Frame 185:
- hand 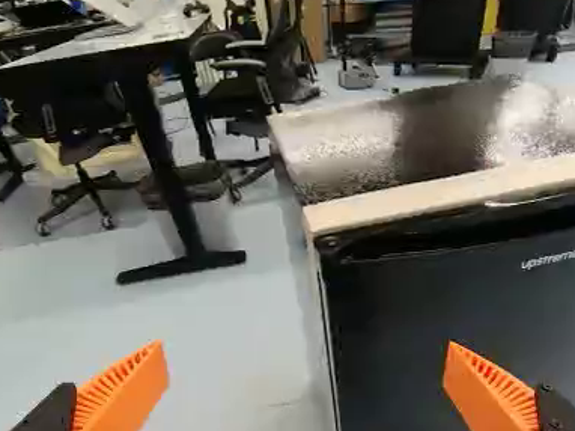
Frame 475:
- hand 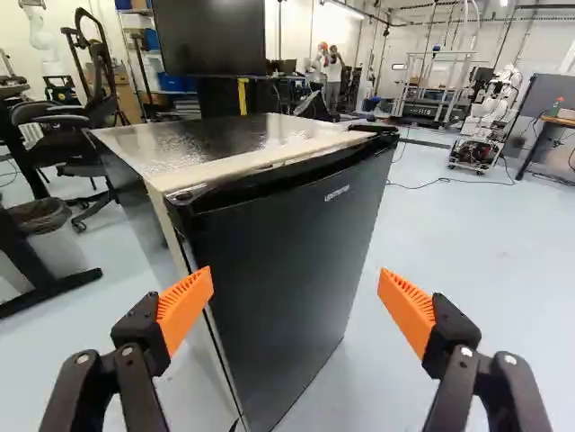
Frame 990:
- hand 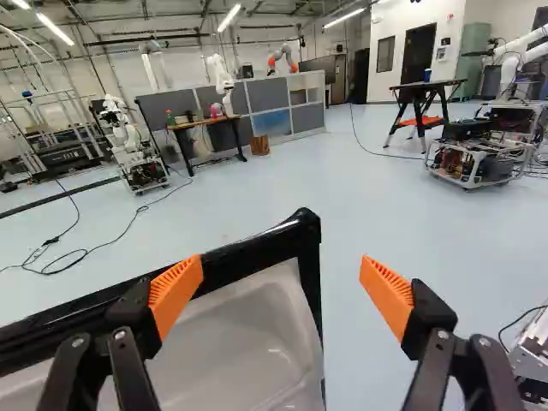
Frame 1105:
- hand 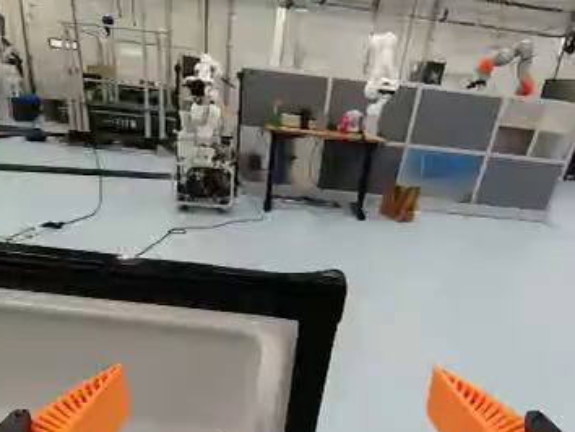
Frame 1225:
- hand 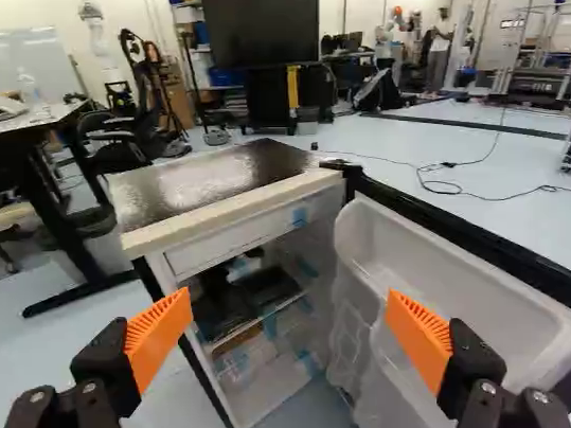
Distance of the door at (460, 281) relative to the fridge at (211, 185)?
0.48 m

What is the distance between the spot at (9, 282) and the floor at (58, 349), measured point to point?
0.79 m

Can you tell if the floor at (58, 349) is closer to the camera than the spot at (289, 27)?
yes

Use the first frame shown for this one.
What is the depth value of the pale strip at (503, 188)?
0.35 m

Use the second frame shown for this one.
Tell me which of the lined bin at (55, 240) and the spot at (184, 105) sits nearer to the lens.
the lined bin at (55, 240)

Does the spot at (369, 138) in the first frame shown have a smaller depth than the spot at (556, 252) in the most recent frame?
yes

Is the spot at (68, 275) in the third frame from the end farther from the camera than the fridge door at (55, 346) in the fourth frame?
yes

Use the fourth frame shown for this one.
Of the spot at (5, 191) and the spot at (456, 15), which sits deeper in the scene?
the spot at (456, 15)

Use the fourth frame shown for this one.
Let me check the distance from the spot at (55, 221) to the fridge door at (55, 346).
2.99 m

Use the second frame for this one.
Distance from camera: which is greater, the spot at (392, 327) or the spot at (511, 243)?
the spot at (511, 243)

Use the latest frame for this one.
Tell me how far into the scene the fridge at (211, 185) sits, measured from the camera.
0.54 m

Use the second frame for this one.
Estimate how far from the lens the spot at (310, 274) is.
0.40 m

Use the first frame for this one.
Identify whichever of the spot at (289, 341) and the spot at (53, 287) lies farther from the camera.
the spot at (53, 287)

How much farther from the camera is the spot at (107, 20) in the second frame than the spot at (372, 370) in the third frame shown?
2.13 m

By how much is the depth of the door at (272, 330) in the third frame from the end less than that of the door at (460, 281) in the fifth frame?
0.12 m

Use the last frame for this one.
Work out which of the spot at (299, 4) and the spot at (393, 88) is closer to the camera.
the spot at (299, 4)

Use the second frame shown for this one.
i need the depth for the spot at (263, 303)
0.33 m

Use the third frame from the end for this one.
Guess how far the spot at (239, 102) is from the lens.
3.62 m

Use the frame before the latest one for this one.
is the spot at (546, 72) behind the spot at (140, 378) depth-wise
yes

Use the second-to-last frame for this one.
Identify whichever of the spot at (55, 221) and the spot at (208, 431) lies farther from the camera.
the spot at (55, 221)

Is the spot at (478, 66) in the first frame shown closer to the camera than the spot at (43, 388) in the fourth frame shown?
no

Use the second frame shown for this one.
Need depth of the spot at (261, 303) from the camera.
0.32 m

